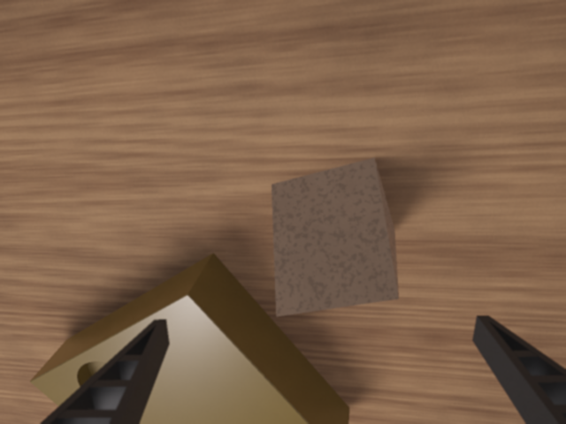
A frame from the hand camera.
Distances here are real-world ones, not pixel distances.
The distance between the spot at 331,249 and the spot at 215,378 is 97 millimeters.
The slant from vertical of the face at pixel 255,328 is 0°.
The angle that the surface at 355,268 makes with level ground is 53°.
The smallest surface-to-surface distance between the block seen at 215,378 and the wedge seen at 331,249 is 39 millimeters.
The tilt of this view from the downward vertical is 30°.
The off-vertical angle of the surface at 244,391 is 90°.
